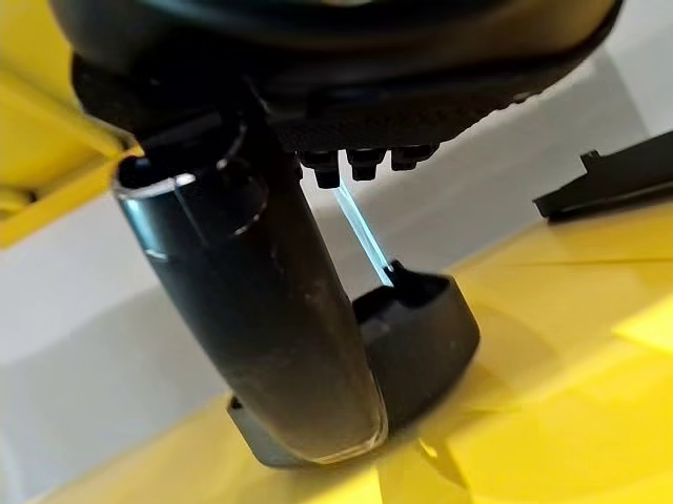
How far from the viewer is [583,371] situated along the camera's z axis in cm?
11.4

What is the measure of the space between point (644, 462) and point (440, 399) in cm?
6.4

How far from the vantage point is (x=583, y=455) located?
3.35 inches

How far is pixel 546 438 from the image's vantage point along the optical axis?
96 millimetres

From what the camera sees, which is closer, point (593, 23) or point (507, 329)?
point (593, 23)

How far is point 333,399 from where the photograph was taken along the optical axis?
0.263 ft

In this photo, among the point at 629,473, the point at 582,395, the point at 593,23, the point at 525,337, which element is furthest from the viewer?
the point at 525,337

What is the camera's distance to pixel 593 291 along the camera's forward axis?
0.16m

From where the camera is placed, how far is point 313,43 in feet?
0.15

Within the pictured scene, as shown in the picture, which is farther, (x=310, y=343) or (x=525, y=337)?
(x=525, y=337)

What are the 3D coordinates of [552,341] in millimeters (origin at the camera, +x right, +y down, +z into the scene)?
(96, 36, 140)

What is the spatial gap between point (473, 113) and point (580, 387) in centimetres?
10.2

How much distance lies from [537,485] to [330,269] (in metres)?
0.08

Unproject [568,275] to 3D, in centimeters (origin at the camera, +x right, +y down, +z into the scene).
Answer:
(15.0, 1.0, 20.4)

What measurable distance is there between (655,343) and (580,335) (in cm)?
2.8

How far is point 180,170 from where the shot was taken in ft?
0.17

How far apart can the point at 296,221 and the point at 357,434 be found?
0.219ft

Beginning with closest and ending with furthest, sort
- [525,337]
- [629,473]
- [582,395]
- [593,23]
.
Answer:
[593,23]
[629,473]
[582,395]
[525,337]

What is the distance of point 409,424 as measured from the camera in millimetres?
123

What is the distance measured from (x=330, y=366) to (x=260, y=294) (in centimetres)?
2.7

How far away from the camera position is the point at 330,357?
2.89 inches

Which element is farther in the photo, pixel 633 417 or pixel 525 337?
pixel 525 337

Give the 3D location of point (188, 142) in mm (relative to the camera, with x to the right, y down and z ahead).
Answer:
(-25, -20, 55)
